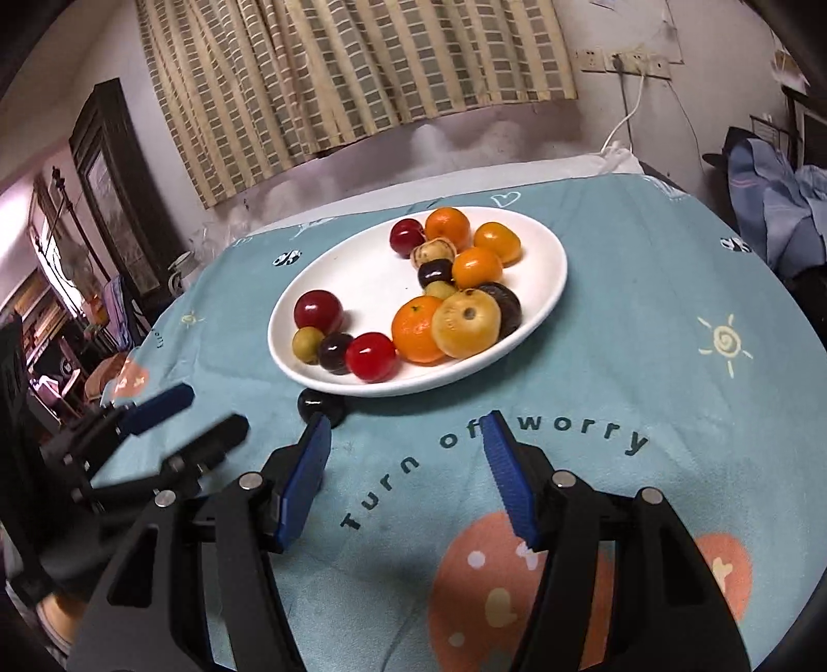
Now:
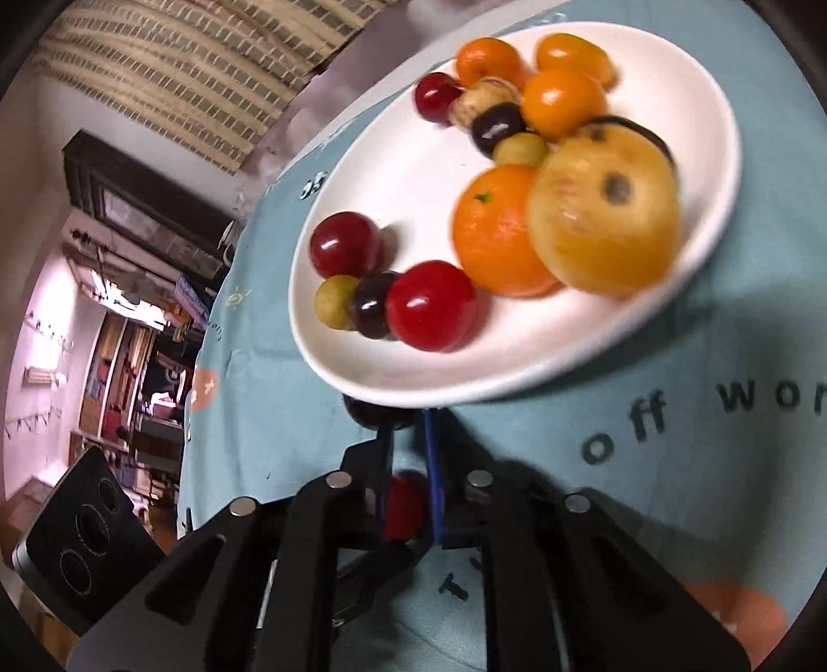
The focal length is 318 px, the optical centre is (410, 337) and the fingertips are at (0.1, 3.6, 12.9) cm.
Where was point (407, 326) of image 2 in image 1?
[356, 363]
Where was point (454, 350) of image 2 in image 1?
[380, 381]
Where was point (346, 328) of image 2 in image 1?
[310, 360]
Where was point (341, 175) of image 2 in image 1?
[322, 264]
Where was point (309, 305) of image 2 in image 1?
[284, 340]
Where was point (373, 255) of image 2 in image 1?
[336, 323]
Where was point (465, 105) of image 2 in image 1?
[422, 252]
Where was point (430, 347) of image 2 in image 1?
[367, 377]
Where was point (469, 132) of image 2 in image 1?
[417, 269]
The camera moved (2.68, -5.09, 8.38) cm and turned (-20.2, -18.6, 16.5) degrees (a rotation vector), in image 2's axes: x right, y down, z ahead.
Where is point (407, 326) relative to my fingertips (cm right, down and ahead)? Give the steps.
Same point in image 1: (356, 363)
Lens distortion: small
Corrected for the turn = (356, 363) rotated by (20.2, 18.6, -16.5) degrees = (453, 249)
Parallax in y = 249 - 326 = -77 px
Pixels from centre = 249 - 337 = -88 px
Depth = (focal length * move down - pixels from centre * move ahead) / parallax = (318 * (-5.09) - (-88) * 8.38) / (-77) = (-1618.62 - (-737.44)) / (-77) = -881.18 / (-77) = 11.4 cm
Right of the camera = (x - centre x) * depth / focal length = (407 - 410) * 11.4 / 318 = -0.1 cm
Down from the camera = (y - centre y) * depth / focal length = (326 - 337) * 11.4 / 318 = -0.4 cm
Offset = (right, down, depth) - fingertips = (-0.1, -0.4, 11.4) - (0.1, 3.6, 12.9) = (-0.2, -4.0, -1.5) cm
Between the fingers? no
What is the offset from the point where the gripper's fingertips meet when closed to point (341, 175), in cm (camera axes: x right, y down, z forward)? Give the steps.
Same point in image 1: (322, 264)
Lens distortion: noticeable, but triangulation still works here
Corrected for the turn = (322, 264) rotated by (20.2, 18.6, -16.5) degrees = (386, 155)
Parallax in x = 386 - 341 = 45 px
Pixels from centre = 386 - 410 = -24 px
Depth = (focal length * move right - pixels from centre * move ahead) / parallax = (318 * 2.68 - (-24) * 8.38) / 45 = (852.24 - (-201.12)) / 45 = 1053.36 / 45 = 23.4 cm
Right of the camera: about -5.6 cm
Down from the camera: about -13.4 cm
Offset = (right, down, depth) - fingertips = (-5.6, -13.4, 23.4) - (0.1, 3.6, 12.9) = (-5.7, -17.0, 10.5) cm
Between the fingers? no
